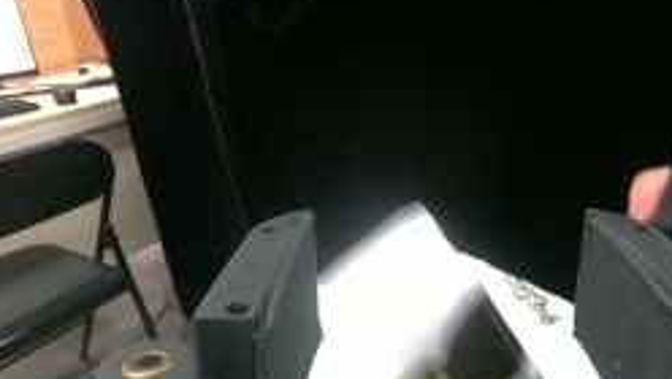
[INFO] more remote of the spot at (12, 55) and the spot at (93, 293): The spot at (12, 55)
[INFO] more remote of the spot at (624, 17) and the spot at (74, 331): The spot at (74, 331)
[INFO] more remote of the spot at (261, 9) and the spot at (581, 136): The spot at (261, 9)
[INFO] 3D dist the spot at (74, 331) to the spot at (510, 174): 1.38 metres
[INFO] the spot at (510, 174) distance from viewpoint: 1.35 metres
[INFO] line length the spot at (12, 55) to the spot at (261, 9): 0.76 metres
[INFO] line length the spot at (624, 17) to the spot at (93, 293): 1.29 metres
